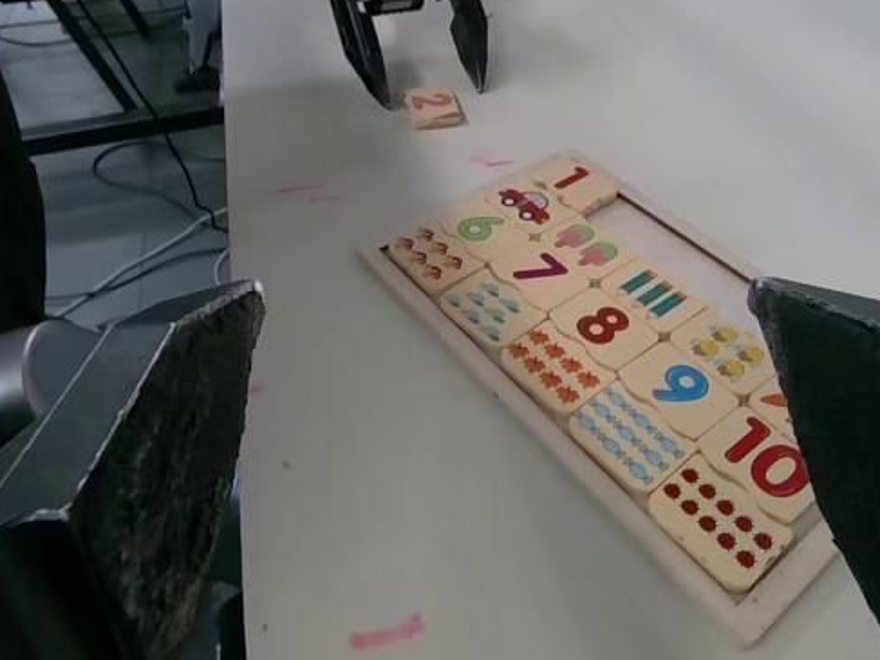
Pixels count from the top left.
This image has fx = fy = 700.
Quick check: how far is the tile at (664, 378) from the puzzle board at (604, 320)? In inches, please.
1.3 inches.
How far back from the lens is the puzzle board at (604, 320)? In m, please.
0.267 meters.
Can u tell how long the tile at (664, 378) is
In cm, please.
3.4 centimeters.
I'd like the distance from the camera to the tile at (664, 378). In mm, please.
246 millimeters.
